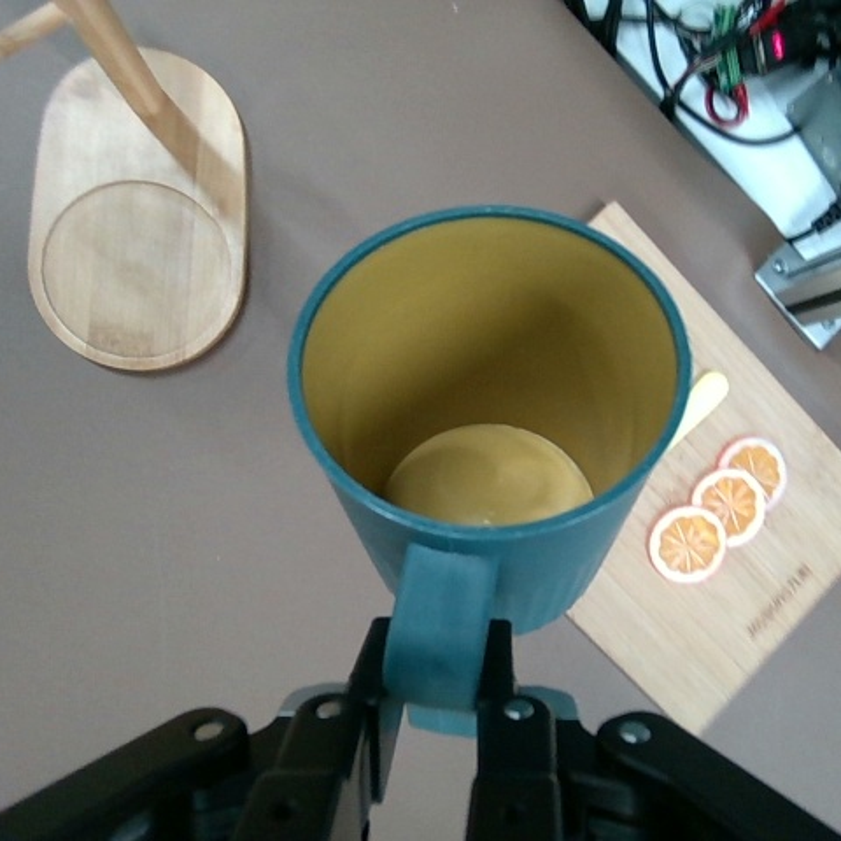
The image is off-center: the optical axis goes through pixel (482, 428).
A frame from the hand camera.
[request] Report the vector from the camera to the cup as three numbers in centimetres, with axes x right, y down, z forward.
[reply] (-0.1, -2.8, 18.5)
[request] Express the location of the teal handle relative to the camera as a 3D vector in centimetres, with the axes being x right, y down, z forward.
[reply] (-0.6, 2.9, 12.5)
